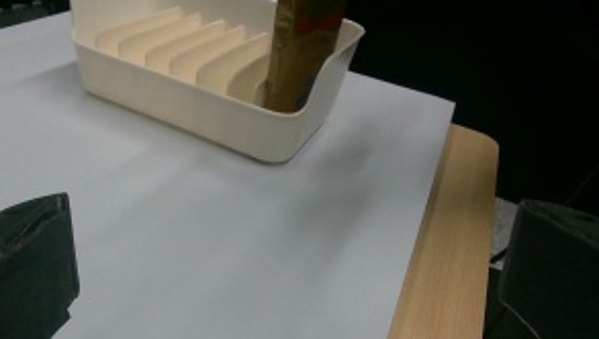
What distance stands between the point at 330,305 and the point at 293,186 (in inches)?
4.45

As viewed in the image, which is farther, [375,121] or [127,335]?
[375,121]

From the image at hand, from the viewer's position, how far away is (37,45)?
1.529 feet

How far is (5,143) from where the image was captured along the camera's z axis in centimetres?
31.2

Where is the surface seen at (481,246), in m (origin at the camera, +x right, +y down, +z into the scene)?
(0.142, 0.061, 0.365)

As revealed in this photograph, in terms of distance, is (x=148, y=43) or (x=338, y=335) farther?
(x=148, y=43)

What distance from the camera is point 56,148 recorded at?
0.32 metres

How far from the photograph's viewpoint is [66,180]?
0.961 feet

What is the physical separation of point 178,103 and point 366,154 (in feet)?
0.56

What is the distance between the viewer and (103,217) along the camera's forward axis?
27.1 centimetres

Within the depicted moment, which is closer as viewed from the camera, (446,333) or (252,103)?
(446,333)

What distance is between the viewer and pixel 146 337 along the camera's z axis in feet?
0.69

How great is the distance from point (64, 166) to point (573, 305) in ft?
1.03

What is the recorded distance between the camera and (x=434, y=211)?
1.282ft

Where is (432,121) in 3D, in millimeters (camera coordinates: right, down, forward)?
(140, -51, 500)

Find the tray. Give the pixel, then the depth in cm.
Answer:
[203,107], 34.7 cm

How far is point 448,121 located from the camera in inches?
20.05

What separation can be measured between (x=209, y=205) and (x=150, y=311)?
0.319 feet
